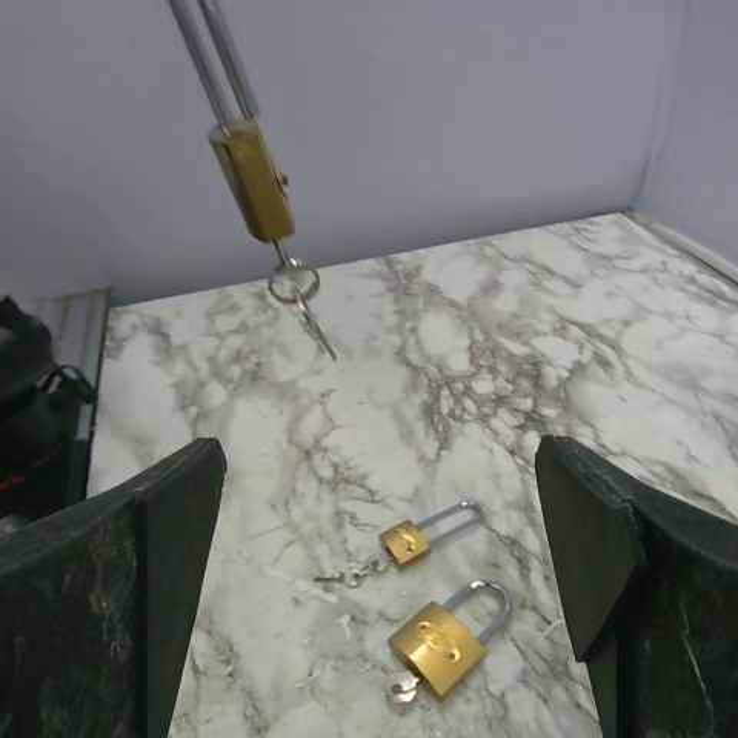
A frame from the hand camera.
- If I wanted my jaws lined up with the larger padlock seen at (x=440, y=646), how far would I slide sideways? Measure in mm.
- 27 millimetres right.
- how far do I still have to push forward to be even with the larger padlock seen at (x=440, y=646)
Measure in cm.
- Roughly 2.4 centimetres.
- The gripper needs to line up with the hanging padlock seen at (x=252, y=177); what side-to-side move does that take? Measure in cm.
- 3.3 centimetres left.
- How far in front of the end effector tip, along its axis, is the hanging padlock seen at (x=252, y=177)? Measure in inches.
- Roughly 2.3 inches.
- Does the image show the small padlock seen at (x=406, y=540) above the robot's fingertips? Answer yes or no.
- No.
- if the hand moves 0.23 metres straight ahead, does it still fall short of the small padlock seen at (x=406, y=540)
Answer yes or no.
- No.
